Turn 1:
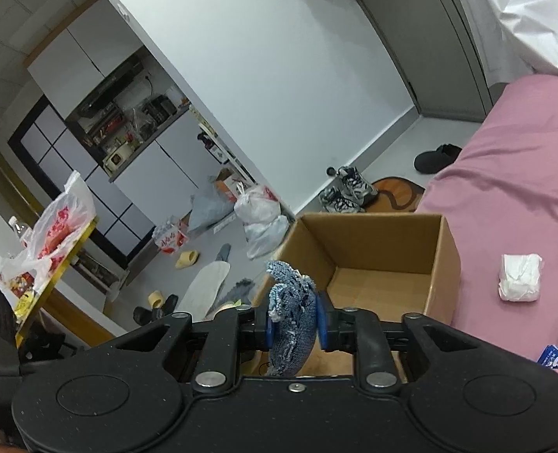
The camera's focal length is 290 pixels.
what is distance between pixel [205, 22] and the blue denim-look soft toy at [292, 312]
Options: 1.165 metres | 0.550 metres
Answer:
1.165 metres
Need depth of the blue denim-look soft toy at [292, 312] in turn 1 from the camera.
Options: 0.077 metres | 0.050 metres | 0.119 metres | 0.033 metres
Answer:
0.119 metres
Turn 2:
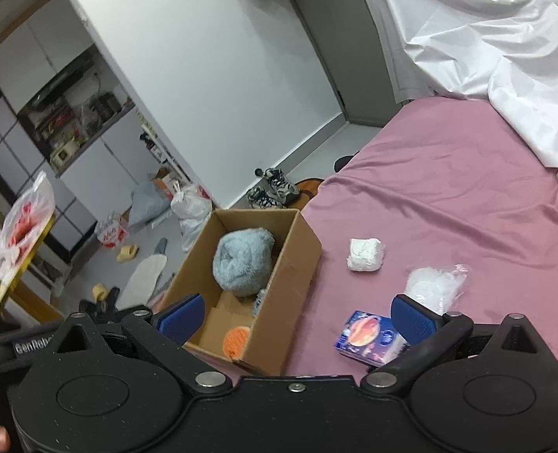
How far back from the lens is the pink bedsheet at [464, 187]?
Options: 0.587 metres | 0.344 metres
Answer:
0.344 metres
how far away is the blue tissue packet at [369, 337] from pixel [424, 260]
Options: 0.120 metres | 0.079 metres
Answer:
0.120 metres
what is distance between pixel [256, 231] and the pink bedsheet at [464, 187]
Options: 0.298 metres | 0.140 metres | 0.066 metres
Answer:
0.298 metres
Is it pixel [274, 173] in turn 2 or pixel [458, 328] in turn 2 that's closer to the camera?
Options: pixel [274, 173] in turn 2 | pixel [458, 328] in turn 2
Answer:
pixel [458, 328] in turn 2
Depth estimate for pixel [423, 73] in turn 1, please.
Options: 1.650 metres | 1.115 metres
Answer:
1.115 metres
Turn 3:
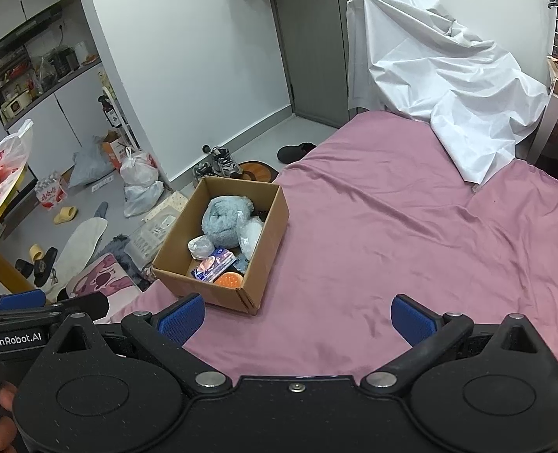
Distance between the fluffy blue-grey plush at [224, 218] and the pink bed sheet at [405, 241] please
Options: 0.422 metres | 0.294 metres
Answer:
0.294 metres
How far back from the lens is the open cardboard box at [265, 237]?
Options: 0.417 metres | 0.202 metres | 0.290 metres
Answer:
0.417 metres
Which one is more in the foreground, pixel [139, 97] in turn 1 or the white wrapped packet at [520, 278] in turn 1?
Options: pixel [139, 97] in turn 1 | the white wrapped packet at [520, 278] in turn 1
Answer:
the white wrapped packet at [520, 278] in turn 1
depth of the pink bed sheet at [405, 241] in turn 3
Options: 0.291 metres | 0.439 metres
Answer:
0.439 metres
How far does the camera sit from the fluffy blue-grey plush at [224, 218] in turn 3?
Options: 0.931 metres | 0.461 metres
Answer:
0.461 metres
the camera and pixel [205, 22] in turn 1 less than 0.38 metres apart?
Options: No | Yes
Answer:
No
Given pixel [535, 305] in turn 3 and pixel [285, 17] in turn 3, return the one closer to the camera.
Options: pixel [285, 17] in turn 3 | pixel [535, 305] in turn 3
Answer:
pixel [535, 305] in turn 3
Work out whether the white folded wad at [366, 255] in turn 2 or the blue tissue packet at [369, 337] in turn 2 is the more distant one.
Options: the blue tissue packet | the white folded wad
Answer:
the white folded wad
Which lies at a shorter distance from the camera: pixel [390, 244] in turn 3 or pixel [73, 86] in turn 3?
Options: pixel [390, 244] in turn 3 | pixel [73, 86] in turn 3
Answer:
pixel [390, 244] in turn 3
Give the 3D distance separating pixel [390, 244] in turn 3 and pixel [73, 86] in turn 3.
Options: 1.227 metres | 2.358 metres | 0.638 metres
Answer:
2.358 metres
